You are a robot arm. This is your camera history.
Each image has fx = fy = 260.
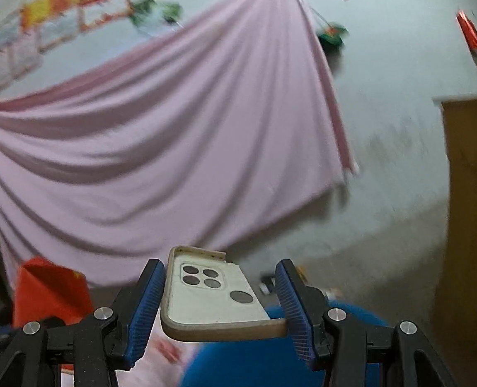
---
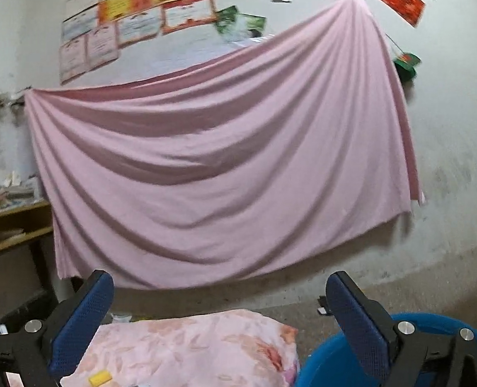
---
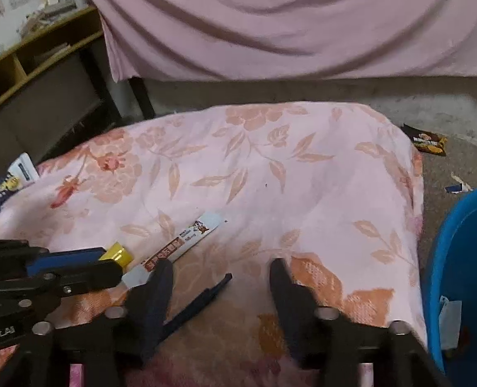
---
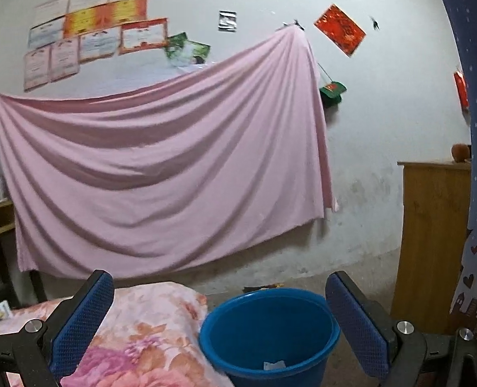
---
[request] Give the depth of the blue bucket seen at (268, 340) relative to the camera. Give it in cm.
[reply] 54.1
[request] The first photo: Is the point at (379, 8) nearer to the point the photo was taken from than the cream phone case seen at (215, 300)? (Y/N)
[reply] N.
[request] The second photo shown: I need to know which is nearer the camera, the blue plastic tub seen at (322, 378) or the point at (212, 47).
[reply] blue plastic tub seen at (322, 378)
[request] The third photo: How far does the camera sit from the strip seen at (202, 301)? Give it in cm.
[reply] 12.2
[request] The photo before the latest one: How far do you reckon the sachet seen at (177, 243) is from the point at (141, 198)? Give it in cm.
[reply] 6.4
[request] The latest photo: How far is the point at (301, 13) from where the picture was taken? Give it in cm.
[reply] 130.7
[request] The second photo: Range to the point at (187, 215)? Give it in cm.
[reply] 104.8
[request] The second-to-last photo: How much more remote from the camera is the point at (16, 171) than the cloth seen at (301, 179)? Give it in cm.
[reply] 6.7
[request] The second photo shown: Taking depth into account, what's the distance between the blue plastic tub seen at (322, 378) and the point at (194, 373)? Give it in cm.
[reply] 17.0
